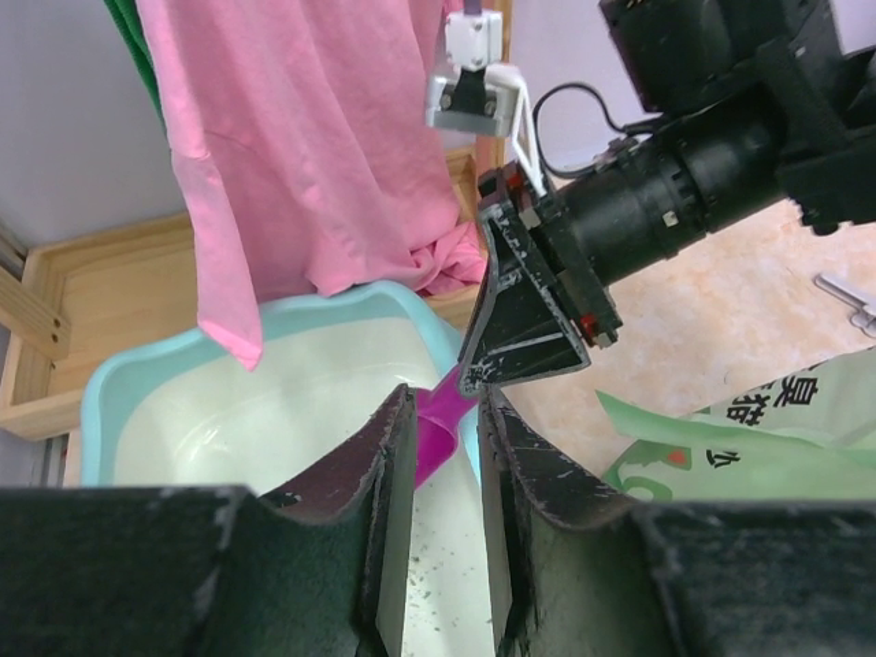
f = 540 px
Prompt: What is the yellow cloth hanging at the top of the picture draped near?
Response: The cloth is pink, not yellow, and it hangs down by the light wooden frame and the tub.

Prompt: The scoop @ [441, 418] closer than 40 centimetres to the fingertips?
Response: Yes

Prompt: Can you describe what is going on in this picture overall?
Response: A black robot arm reaches in from the upper right, and a magenta scoop is held over a white tub with a pale blue-green rim. Pink cloth hangs beside a light wooden frame behind the tub. A green bag with Chinese characters lies on the right, on a beige mottled surface.

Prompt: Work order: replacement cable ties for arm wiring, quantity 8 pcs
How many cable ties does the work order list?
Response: The work order lists 8 pcs.

